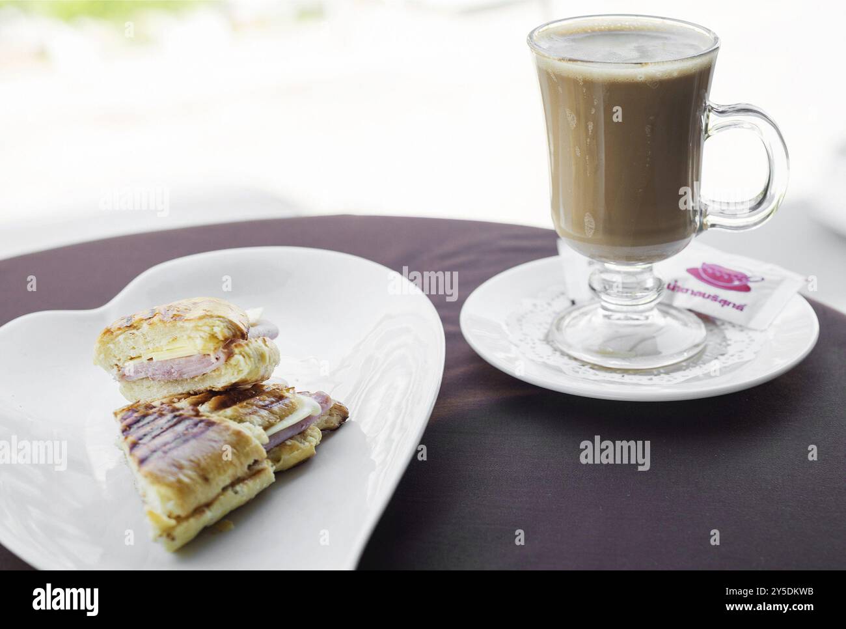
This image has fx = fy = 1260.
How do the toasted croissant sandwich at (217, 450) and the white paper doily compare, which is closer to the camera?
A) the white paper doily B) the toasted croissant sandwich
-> B
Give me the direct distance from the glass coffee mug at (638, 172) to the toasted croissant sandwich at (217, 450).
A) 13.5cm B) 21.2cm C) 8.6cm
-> B
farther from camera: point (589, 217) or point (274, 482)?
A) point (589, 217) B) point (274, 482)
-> A
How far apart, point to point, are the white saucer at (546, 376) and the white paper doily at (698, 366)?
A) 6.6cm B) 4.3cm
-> A
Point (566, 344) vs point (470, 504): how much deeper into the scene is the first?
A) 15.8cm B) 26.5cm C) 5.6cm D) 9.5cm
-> D
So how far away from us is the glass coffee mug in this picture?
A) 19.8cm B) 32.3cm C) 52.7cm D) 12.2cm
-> C
